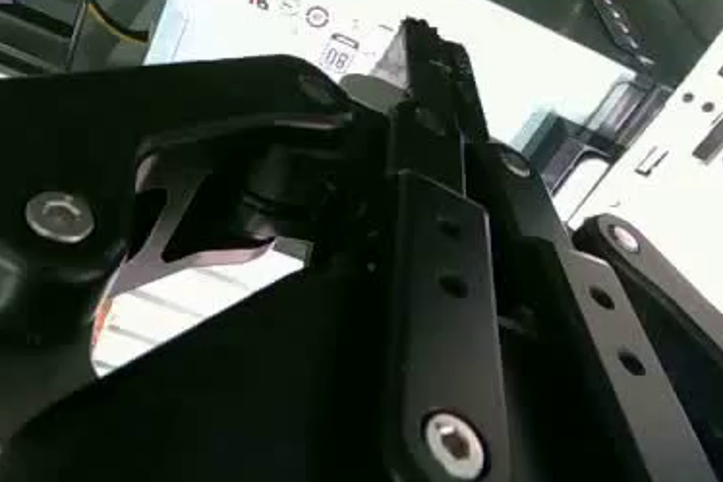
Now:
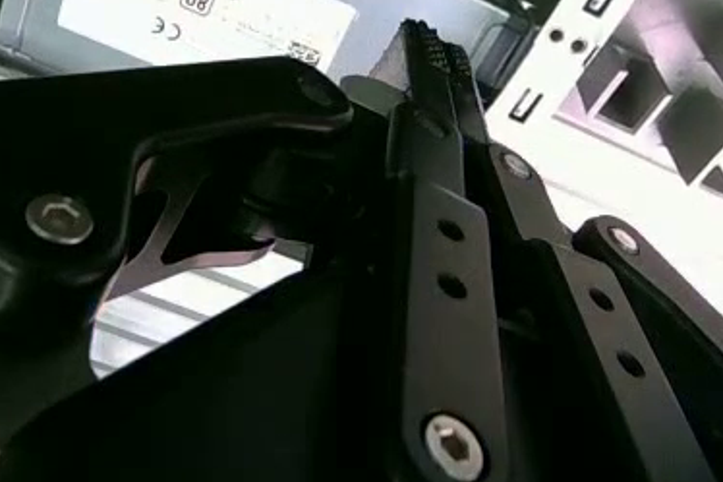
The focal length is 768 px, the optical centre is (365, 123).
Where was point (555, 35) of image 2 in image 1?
[687, 97]
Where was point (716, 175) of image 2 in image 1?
out of view
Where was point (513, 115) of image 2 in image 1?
[638, 170]
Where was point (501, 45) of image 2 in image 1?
[626, 102]
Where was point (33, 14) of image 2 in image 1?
hidden
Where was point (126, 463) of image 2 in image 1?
on the gripper
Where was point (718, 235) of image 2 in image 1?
out of view
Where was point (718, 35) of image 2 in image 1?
out of view
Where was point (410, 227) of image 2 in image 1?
on the gripper
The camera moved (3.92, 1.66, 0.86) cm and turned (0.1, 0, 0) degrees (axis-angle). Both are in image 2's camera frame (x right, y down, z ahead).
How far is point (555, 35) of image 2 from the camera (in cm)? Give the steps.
In image 1: (687, 97)
Lens distortion: small
With the camera's turn undone = (687, 97) rotated by (-0.1, 0, 0) degrees = (687, 98)
Parallax in x = 687 - 555 = 132 px
Pixels from centre = 687 - 365 = 322 px
Depth = (focal length * move right - pixels from centre * move ahead) / parallax = (768 * 3.92 - 322 * 0.86) / 132 = (3010.56 - 276.92) / 132 = 2733.64 / 132 = 20.7 cm
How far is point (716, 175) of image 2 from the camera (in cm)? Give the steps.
In image 1: out of view, so can't triangulate
Depth: about 40.3 cm
